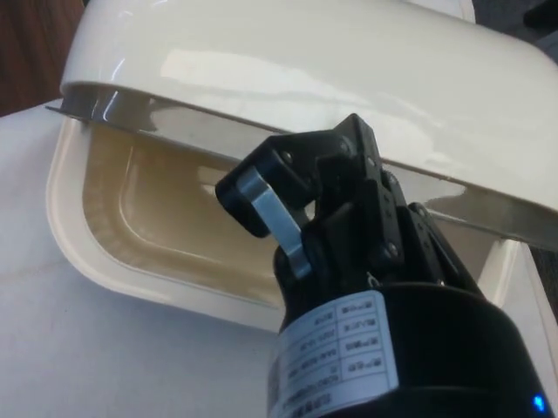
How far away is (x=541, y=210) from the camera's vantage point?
0.928 ft

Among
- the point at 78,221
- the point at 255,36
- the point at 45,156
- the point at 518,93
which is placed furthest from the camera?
the point at 45,156

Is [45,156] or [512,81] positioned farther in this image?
[45,156]

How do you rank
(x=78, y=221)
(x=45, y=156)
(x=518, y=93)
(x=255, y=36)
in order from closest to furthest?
(x=255, y=36) → (x=518, y=93) → (x=78, y=221) → (x=45, y=156)

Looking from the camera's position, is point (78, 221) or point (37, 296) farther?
point (37, 296)

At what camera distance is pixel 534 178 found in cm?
27.7

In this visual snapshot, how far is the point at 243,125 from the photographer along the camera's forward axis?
25.5cm

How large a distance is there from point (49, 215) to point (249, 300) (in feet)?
0.489

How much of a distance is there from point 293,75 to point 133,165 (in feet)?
0.898

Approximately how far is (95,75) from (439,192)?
18.0 cm

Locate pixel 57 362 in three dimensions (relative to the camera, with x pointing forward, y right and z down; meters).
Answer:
(0.501, -0.208, 0.135)

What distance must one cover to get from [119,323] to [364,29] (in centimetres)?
36.4

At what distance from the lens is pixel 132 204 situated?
0.497 metres

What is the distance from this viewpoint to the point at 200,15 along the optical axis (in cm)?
25.4

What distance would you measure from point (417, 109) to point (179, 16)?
12.5cm

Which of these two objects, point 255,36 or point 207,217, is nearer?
point 255,36

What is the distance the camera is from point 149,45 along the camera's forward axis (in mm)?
251

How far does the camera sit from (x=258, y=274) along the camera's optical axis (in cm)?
51.3

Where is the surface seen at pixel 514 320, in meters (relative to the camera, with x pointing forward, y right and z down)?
(0.546, 0.239, 0.105)

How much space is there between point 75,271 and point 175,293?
17.4 centimetres

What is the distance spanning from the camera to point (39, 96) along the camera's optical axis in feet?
1.662

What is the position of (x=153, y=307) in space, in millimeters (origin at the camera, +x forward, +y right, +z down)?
(509, -122, 86)

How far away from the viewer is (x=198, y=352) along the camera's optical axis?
20.30 inches
